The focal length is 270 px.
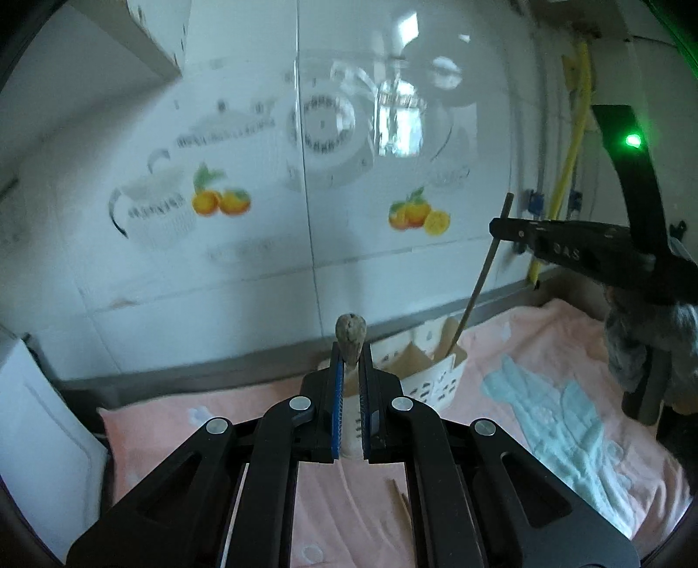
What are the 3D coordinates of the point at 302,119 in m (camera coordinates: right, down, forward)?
(-0.052, -0.172, 0.244)

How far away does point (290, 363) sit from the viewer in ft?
1.14

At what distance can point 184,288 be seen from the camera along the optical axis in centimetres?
27.8

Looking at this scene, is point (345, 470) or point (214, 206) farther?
point (345, 470)

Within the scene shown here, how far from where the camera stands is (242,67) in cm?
19.5

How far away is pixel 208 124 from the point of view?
212 mm

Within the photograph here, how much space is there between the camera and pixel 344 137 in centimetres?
26.8

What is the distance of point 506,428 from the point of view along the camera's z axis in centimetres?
32.1

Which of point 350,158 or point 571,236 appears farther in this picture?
point 350,158

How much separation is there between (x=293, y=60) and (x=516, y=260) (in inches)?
19.68

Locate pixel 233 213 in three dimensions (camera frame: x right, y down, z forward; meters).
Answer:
(-0.128, -0.075, 0.264)

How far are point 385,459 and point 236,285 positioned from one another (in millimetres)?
282

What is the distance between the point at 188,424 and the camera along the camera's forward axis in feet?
1.01

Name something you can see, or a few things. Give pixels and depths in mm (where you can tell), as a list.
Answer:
- tiled wall (305,175): 274 mm
- chopstick (479,280)
- pale wooden utensil handle (349,339)
- holder (436,372): 288 mm
- pink cloth (545,350): 446 mm

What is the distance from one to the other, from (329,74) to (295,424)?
310 mm

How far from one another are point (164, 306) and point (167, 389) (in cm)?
13.1

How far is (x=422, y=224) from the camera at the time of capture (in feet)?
1.15

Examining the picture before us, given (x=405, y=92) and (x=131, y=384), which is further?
(x=131, y=384)
